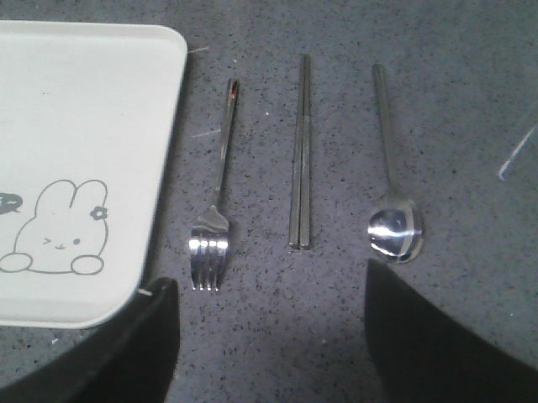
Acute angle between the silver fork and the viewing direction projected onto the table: 2°
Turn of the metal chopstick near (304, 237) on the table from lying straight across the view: 87°
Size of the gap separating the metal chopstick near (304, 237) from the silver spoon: 1.5 in
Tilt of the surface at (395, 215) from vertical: 89°
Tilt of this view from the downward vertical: 30°
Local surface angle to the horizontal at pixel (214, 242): 2°
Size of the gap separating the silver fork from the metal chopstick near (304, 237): 1.9 in
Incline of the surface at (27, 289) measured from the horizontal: 1°
